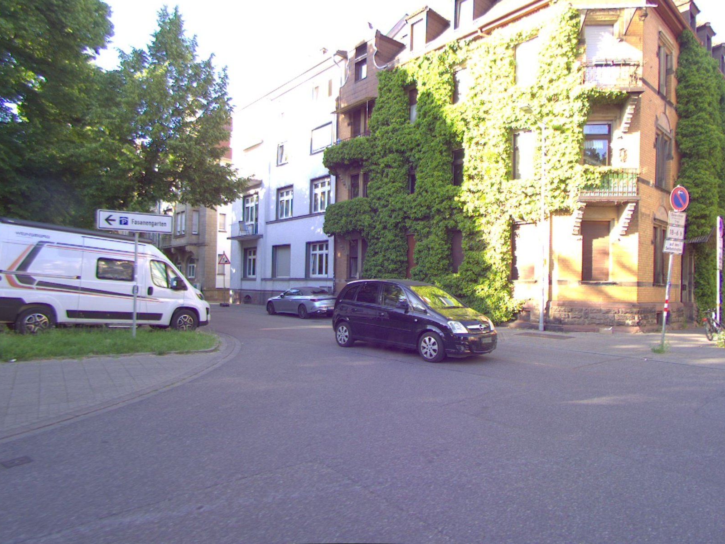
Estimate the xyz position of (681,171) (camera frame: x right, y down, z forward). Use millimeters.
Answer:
(12827, -3866, 18241)

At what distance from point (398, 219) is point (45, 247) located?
14.0m

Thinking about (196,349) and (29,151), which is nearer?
(196,349)

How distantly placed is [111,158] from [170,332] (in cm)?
826

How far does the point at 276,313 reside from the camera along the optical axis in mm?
22122

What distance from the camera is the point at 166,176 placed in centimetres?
1657

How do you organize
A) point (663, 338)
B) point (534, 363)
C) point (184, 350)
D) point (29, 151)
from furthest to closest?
point (29, 151), point (663, 338), point (184, 350), point (534, 363)

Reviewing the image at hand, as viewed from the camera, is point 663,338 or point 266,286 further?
point 266,286

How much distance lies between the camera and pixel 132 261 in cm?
1143

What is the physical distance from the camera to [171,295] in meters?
12.2

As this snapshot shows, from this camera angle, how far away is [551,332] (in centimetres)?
1441

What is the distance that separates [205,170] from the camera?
621 inches

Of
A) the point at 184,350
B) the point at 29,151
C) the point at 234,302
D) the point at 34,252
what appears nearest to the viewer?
the point at 184,350

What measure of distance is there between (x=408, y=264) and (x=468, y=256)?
12.9 ft

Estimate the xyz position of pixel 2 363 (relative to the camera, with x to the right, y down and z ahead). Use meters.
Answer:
(-5.91, 1.44, 7.20)

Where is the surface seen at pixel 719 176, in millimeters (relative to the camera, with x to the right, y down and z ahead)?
(17377, -4456, 22135)

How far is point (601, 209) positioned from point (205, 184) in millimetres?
13995

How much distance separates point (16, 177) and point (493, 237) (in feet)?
57.4

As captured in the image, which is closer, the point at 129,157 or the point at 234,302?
the point at 129,157

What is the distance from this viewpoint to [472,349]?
8.73 metres

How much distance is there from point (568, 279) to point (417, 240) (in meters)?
6.34

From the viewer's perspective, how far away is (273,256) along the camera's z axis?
2979 cm

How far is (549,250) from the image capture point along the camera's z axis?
52.2ft
